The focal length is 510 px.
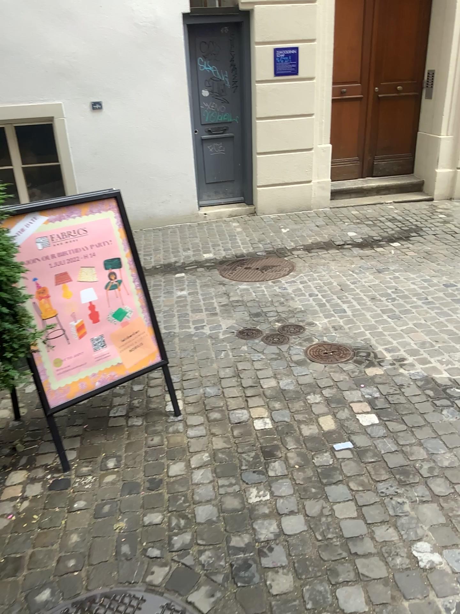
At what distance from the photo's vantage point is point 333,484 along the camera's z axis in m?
2.07

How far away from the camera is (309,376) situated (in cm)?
286

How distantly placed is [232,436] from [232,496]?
386 millimetres

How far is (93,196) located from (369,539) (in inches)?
72.1

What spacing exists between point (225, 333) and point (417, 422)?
1439mm

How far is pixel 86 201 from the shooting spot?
2.33 m

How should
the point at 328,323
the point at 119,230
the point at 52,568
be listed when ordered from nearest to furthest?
the point at 52,568
the point at 119,230
the point at 328,323

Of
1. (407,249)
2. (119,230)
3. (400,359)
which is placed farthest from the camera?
(407,249)

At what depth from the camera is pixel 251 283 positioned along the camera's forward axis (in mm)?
4367

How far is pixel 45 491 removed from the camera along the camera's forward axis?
215 centimetres

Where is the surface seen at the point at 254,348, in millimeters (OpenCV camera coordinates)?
(158, 300, 3225)

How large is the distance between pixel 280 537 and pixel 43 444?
1262mm

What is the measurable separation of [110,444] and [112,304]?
0.66 m

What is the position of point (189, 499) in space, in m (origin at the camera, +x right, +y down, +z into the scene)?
(-0.16, 0.80, 2.05)

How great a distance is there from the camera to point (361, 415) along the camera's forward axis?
2.49 meters

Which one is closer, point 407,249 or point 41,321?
point 41,321

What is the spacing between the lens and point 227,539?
185cm

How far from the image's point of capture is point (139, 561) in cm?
179

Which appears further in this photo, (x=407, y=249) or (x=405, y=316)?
(x=407, y=249)

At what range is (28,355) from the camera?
203 cm

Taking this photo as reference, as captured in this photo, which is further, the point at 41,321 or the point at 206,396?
the point at 206,396

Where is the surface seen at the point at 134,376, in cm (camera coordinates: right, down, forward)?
(-46, 37, 245)

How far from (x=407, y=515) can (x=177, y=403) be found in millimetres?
1267
